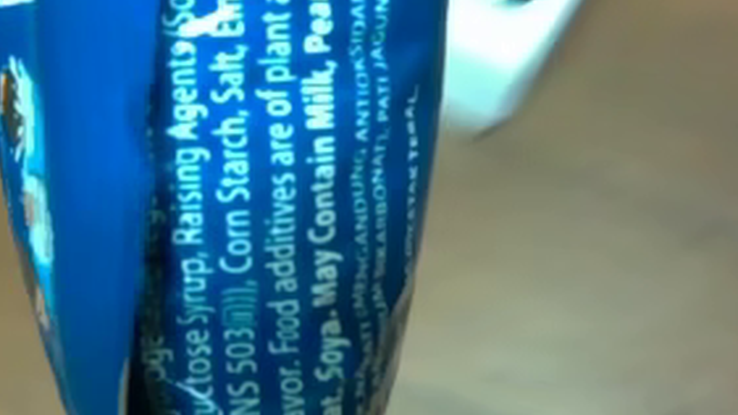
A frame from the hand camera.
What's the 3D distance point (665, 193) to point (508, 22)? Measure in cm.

Measured point to point, point (665, 193) and point (508, 22) are 10.4 cm apart.

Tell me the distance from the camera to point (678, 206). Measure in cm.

Point (678, 206) has a depth from the camera of 38.1 cm.

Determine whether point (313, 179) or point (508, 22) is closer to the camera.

Between point (508, 22) and point (313, 179), the nearer to the camera turns out to be point (313, 179).

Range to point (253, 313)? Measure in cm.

From the viewpoint of this photo, point (253, 313) is 6.2 cm away.

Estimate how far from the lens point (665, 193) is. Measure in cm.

By my estimate, point (665, 193) is 38.2 cm from the camera.

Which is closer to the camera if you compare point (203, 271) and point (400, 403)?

In this photo, of point (203, 271) and point (400, 403), the one closer to the camera is point (203, 271).

